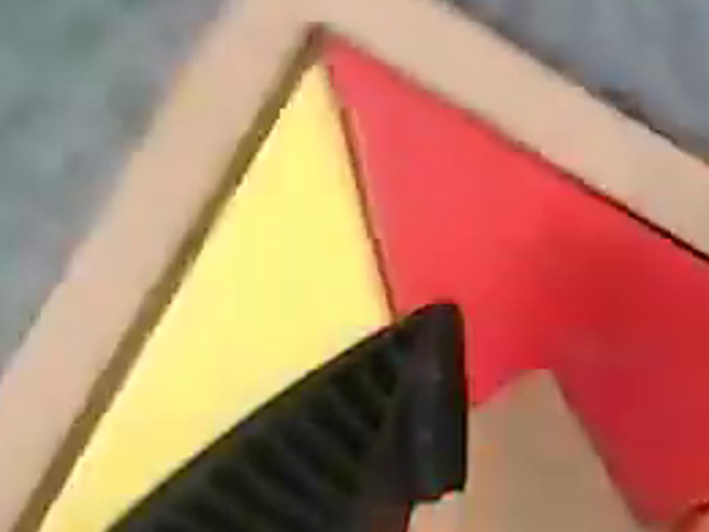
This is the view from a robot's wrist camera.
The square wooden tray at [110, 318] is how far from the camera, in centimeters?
Around 15.7 cm.

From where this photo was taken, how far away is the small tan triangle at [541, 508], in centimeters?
Around 15.9 cm.

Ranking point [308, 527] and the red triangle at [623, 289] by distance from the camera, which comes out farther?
The red triangle at [623, 289].

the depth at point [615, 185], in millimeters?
Around 152 mm.

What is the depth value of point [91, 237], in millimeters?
Around 155 mm.

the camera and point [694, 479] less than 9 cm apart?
No.

